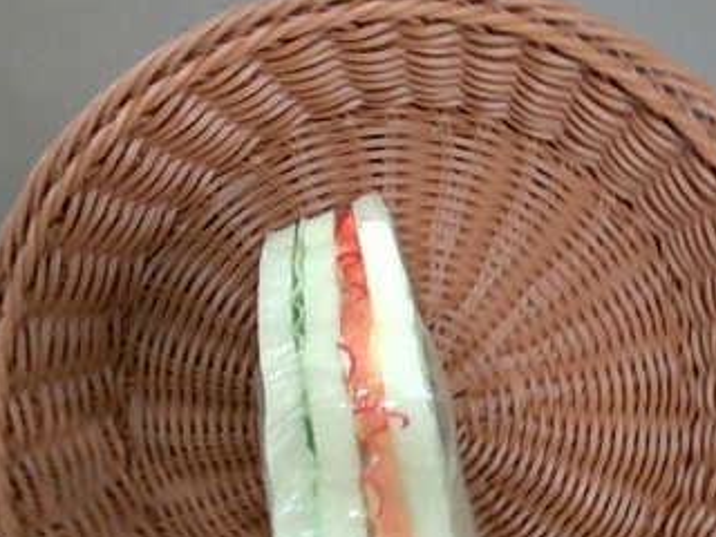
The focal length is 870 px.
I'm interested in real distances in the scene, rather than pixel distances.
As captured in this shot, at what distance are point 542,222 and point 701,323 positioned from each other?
7.0 centimetres

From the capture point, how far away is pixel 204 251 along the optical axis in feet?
1.070

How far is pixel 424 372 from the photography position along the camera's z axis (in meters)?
0.255

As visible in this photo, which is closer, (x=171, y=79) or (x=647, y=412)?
(x=171, y=79)

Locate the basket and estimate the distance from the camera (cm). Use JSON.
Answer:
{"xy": [645, 323], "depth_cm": 31.5}

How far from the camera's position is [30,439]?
0.302 meters

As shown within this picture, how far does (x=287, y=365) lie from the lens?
0.265 meters

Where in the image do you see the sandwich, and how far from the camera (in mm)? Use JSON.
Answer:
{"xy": [354, 435], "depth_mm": 243}

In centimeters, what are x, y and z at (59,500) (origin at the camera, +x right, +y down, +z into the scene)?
(-10.5, 8.2, 31.0)

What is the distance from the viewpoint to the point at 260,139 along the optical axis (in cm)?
31.8

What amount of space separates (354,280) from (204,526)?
12.5 centimetres

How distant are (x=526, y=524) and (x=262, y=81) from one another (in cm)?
18.8

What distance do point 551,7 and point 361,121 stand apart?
3.24 inches

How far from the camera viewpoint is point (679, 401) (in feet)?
1.052

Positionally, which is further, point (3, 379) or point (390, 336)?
point (3, 379)

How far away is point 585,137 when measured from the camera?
0.302 m

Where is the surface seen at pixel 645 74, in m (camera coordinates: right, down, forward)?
(0.091, -0.061, 0.272)

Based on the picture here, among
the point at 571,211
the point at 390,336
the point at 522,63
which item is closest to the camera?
the point at 390,336

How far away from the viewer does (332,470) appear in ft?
0.779
